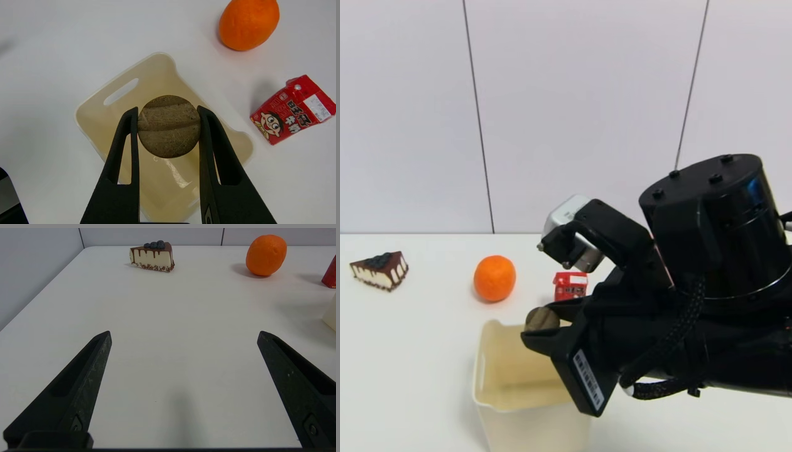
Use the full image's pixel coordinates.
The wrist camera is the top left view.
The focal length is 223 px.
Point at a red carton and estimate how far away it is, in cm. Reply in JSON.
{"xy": [295, 109], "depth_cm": 22.7}
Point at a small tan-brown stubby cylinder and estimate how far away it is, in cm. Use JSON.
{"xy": [169, 127], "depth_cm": 10.8}
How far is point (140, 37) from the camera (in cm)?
35.0
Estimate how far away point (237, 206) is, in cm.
6.9
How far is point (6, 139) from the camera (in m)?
0.30
